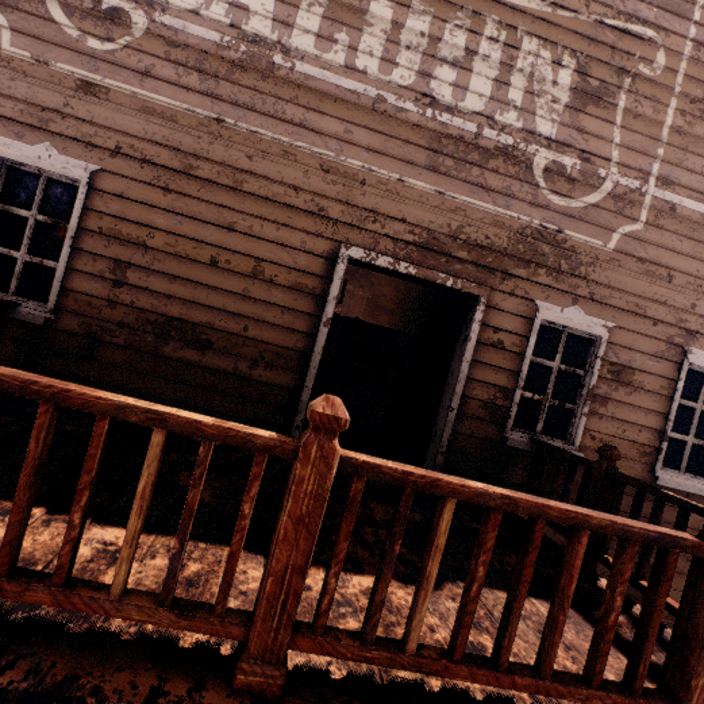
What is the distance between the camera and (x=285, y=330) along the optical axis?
470 centimetres

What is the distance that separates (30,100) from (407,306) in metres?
6.23

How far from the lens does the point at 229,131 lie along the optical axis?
14.8 feet

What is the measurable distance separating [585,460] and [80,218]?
555cm

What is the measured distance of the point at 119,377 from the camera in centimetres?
442

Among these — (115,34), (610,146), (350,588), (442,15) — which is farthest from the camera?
(610,146)

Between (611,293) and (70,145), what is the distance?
6.22m

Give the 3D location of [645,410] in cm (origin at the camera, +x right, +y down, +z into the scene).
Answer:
(356, 70, 546)

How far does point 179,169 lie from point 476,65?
3.52 metres

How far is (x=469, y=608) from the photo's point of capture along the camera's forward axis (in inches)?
70.4

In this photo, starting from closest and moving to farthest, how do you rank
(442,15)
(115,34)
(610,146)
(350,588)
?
1. (350,588)
2. (115,34)
3. (442,15)
4. (610,146)

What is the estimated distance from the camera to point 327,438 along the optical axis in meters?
1.65

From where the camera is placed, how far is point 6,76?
411 centimetres

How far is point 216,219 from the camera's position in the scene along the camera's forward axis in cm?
452

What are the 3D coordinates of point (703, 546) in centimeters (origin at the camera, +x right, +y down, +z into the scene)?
(150, 83, 194)

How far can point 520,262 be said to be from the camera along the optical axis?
5115 mm

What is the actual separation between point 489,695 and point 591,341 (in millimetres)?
4412

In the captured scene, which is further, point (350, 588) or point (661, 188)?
point (661, 188)

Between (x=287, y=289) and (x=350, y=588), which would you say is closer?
(x=350, y=588)

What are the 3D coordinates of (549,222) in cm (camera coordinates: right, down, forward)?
(229, -152, 514)

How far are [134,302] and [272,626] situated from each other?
3759 millimetres

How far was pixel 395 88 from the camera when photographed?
479 cm

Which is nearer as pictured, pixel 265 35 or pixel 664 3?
pixel 265 35
